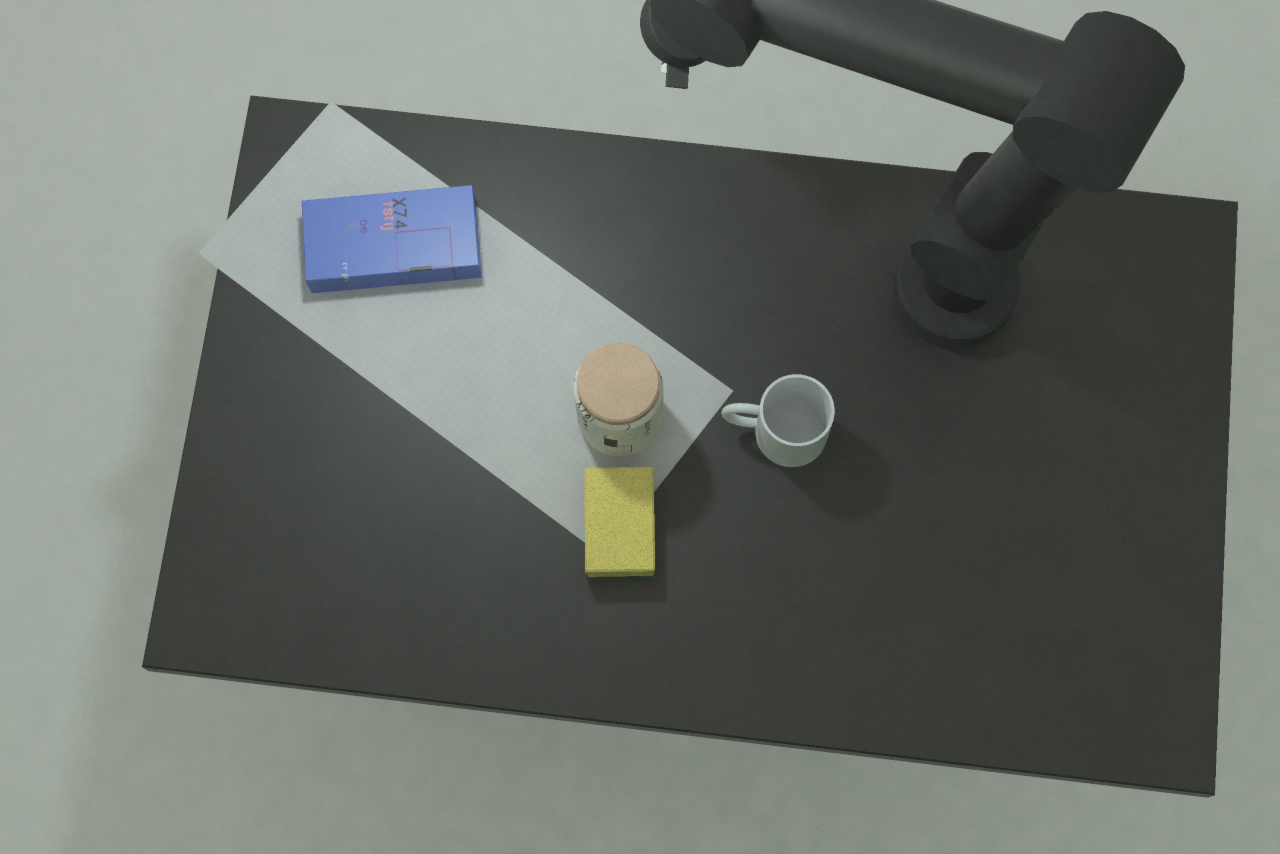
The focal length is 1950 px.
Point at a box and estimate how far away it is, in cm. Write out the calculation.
Pixel: (391, 239)
Edge pixels: (304, 247), (477, 231)
Size in the image = √((477 - 304)² + (247 - 231)²) = 174 px
True size ≈ 18.0 cm
Depth = focal length × true size / size in the image = 1950 × 18.0 / 174 = 201.7 cm
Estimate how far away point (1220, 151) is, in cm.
277.0
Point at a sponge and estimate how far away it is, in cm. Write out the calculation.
Pixel: (619, 522)
Edge pixels: (618, 467), (620, 577)
Size in the image = √((620 - 618)² + (577 - 467)²) = 110 px
True size ≈ 11.2 cm
Depth = focal length × true size / size in the image = 1950 × 11.2 / 110 = 198.5 cm
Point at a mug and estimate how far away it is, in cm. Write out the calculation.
Pixel: (789, 419)
Edge pixels: (767, 388), (806, 463)
Size in the image = √((806 - 767)² + (463 - 388)²) = 85 px
True size ≈ 8.5 cm
Depth = focal length × true size / size in the image = 1950 × 8.5 / 85 = 195.0 cm
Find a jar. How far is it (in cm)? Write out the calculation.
Pixel: (619, 399)
Edge pixels: (575, 399), (662, 399)
Size in the image = 662 - 575 = 87 px
True size ≈ 8.4 cm
Depth = focal length × true size / size in the image = 1950 × 8.4 / 87 = 188.3 cm
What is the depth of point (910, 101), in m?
2.794
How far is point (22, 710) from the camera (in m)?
2.564
